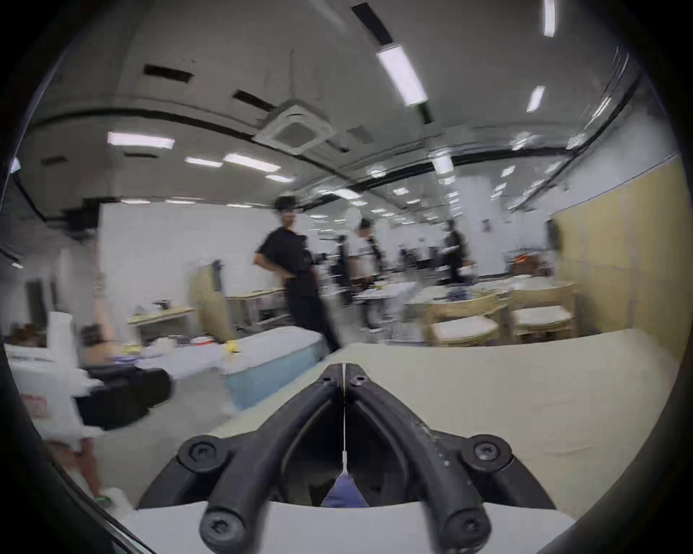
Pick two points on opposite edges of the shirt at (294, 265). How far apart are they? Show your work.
Real size ~ 61.3 cm
Edge pixels: (270, 233), (315, 294)
Size in pixels = sqrt((315 - 270)**2 + (294 - 233)**2) = 76 px
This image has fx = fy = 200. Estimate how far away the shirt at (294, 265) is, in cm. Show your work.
Depth = focal length * real size / size in pixels = 200 * 61.3 / 76 = 161.3 cm
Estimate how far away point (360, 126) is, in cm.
532.1
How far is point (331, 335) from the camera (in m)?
1.73
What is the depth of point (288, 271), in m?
1.58
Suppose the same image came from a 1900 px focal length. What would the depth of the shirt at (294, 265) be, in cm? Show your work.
Depth = focal length * real size / size in pixels = 1900 * 61.3 / 76 = 1532.5 cm
